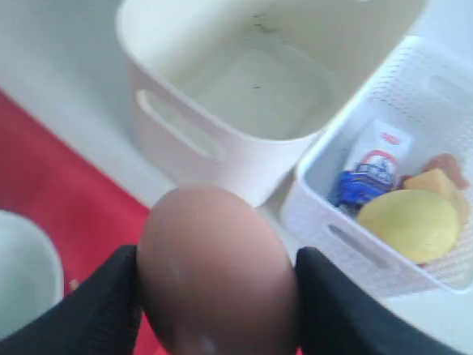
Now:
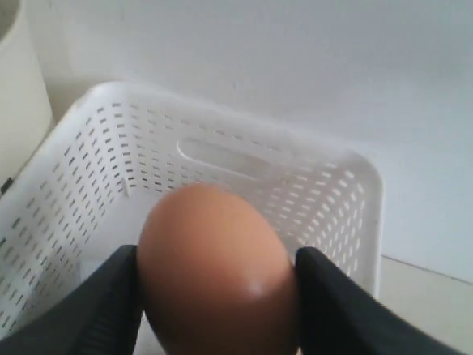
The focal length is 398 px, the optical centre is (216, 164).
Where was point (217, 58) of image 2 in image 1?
out of view
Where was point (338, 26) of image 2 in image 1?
out of view
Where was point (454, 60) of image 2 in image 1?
out of view
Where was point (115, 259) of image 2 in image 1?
on the gripper
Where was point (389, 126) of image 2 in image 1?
out of view
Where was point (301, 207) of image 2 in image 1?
out of view
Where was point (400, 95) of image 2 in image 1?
out of view
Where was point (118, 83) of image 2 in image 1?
[418, 38]
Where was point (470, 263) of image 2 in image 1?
out of view
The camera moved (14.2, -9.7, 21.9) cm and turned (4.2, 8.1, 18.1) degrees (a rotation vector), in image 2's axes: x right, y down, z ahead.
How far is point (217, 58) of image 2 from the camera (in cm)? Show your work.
Match in image 1: out of view, so can't triangulate
Depth by eye ~ 17.0 cm
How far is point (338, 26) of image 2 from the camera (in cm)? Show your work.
Match in image 1: out of view, so can't triangulate
Depth by eye ~ 14.4 cm
